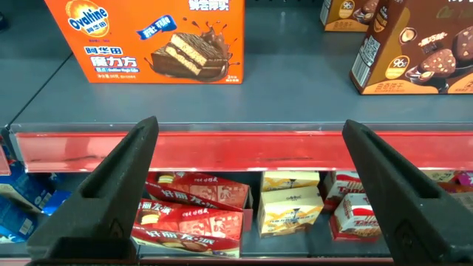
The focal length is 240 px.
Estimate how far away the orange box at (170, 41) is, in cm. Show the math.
True span: about 19.3 cm
Endpoints: (68, 41), (243, 41)
Span in the image = 243 - 68 = 175 px
Depth = focal length * true span / span in the image = 240 * 19.3 / 175 = 26.5 cm
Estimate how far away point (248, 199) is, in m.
0.546
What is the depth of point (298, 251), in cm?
56.1
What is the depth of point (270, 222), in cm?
52.4
